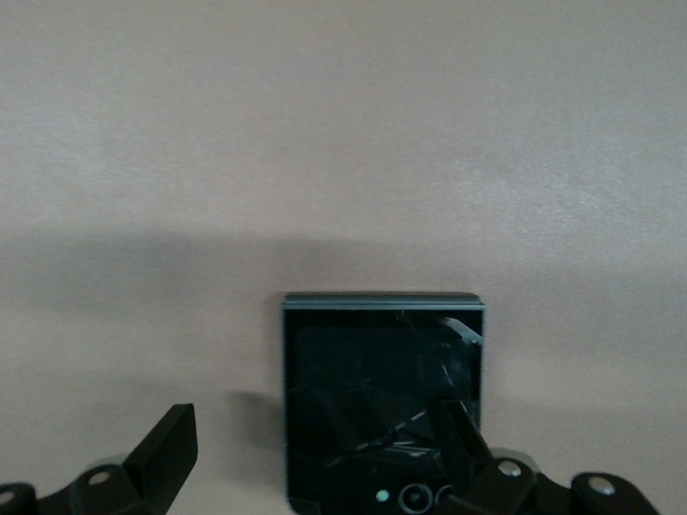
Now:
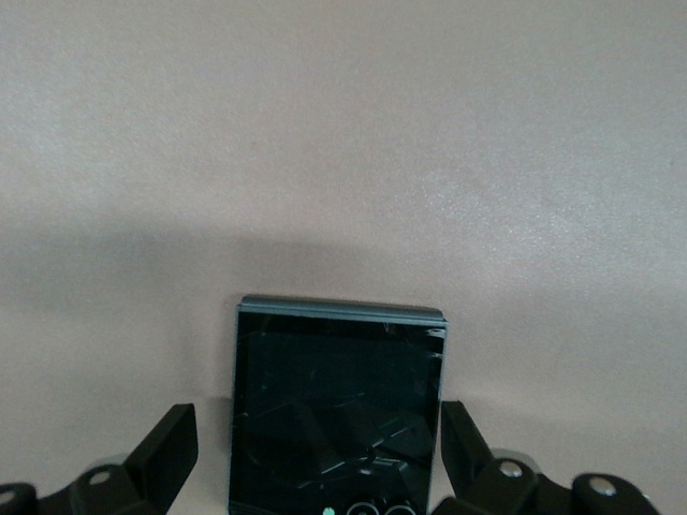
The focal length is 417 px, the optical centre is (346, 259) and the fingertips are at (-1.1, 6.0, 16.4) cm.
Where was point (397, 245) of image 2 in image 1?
[429, 234]
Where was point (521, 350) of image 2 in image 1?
[558, 327]
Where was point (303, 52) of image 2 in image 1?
[323, 54]
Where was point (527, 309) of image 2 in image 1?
[561, 287]
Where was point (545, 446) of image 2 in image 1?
[589, 421]
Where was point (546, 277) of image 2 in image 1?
[579, 254]
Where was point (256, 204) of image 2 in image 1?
[290, 206]
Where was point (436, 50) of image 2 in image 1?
[453, 41]
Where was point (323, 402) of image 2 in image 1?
[370, 390]
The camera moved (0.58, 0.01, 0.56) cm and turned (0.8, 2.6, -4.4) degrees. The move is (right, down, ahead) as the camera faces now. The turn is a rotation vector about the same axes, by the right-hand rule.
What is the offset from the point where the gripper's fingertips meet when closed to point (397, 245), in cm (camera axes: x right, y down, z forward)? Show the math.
In image 1: (429, 234)
Lens distortion: small
With the camera's turn undone = (429, 234) rotated by (-0.8, -2.6, 4.4) degrees = (411, 246)
Shift in x = 411 − 397 = 14 px
Pixels from centre = 411 − 346 = 65 px
Depth = (focal length × move right − pixels from centre × move ahead) / shift = (417 × 0.58 − 65 × 0.56) / 14 = (241.86 − 36.4) / 14 = 205.46 / 14 = 14.7 cm
Right of the camera = (x − centre x) × depth / focal length = (397 − 346) × 14.7 / 417 = 1.8 cm
Down from the camera = (y − centre y) × depth / focal length = (245 − 259) × 14.7 / 417 = -0.5 cm
From the fingertips = (right, down, depth) − fingertips = (1.8, -0.5, 14.7) − (-1.1, 6.0, 16.4) = (2.9, -6.5, -1.7) cm
Between the fingers? no
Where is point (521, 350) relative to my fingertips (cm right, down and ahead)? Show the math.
In image 1: (558, 327)
Lens distortion: small
With the camera's turn undone = (558, 327) rotated by (-0.8, -2.6, 4.4) degrees = (529, 347)
Shift in x = 529 − 521 = 8 px, too small to triangulate
Depth by eye ≈ 15.5 cm
Right of the camera = (x − centre x) × depth / focal length = (521 − 346) × 15.5 / 417 = 6.5 cm
Down from the camera = (y − centre y) × depth / focal length = (350 − 259) × 15.5 / 417 = 3.4 cm
From the fingertips = (right, down, depth) − fingertips = (6.5, 3.4, 15.5) − (-1.1, 6.0, 16.4) = (7.6, -2.6, -0.9) cm
Between the fingers? no
